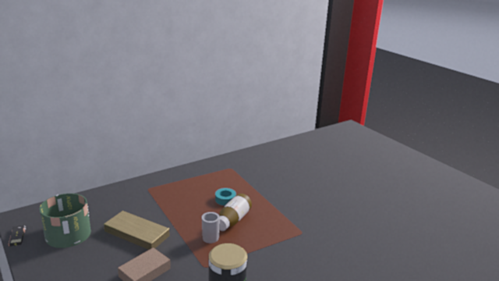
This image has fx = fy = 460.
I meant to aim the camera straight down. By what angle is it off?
65 degrees

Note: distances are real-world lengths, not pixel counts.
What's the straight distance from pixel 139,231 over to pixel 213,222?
165 millimetres

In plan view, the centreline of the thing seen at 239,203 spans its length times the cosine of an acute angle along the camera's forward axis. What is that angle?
26 degrees

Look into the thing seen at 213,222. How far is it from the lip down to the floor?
53 millimetres

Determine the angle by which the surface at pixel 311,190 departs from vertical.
90 degrees

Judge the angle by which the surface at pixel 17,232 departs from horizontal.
0 degrees

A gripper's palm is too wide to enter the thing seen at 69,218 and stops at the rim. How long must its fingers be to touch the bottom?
70 millimetres

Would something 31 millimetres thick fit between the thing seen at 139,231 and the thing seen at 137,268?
No

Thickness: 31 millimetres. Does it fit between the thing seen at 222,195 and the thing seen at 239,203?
No

